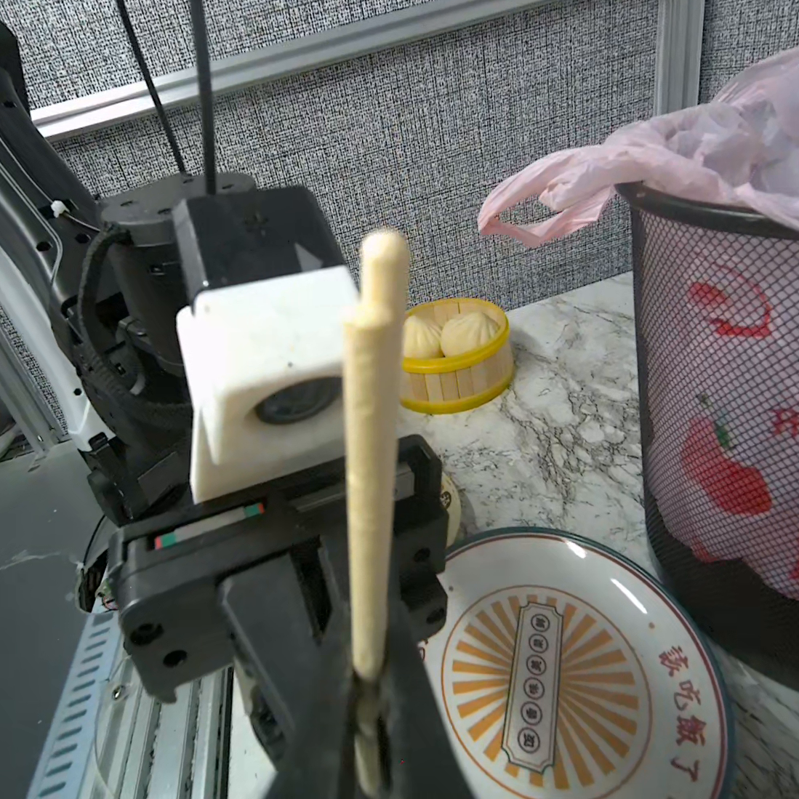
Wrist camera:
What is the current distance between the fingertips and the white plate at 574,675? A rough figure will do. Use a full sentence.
The distance from the fingertips to the white plate at 574,675 is 11 inches.

